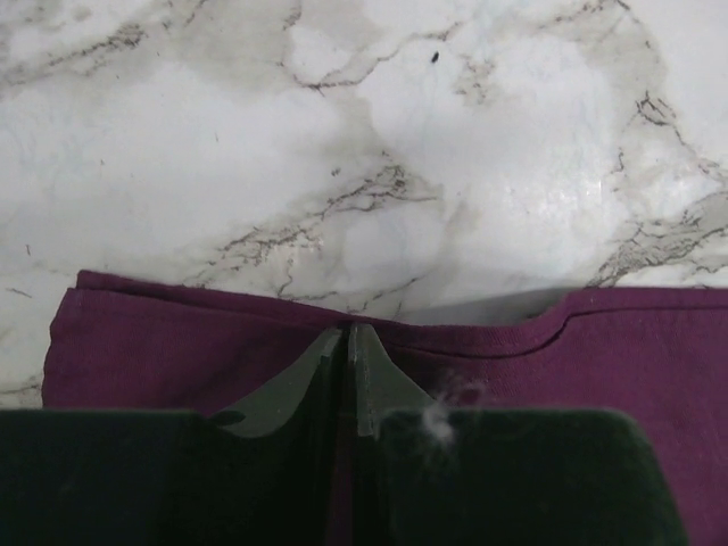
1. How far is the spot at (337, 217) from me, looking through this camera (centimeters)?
14.9 cm
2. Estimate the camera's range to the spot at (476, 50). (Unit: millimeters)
144 mm
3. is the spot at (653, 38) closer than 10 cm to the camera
No
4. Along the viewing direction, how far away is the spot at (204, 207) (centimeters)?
14.8 cm
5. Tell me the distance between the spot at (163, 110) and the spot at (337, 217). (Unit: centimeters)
6.6 cm
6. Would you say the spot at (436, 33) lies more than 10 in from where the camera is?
No
